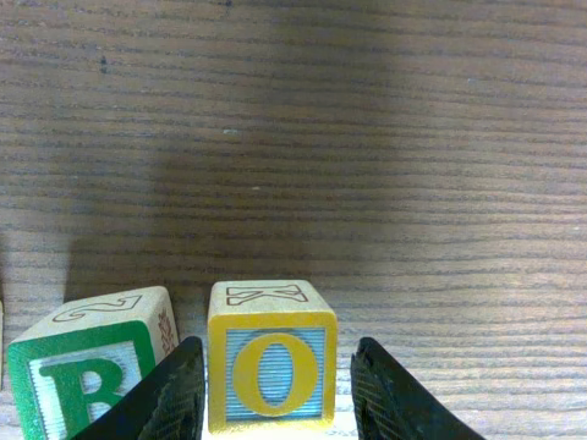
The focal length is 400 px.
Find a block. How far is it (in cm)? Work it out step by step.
Pixel: (270, 318)
Edge pixels: (208, 356), (335, 356)
Apparent size = 335 - 208 = 127 px
Physical size ≈ 2.7 cm
Distance from the camera = focal length × physical size / apparent size = 400 × 2.7 / 127 = 8.5 cm
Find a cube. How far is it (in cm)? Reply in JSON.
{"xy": [86, 353], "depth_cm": 8.3}
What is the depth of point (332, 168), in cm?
11.7
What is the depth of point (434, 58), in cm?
11.8
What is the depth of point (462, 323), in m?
0.13
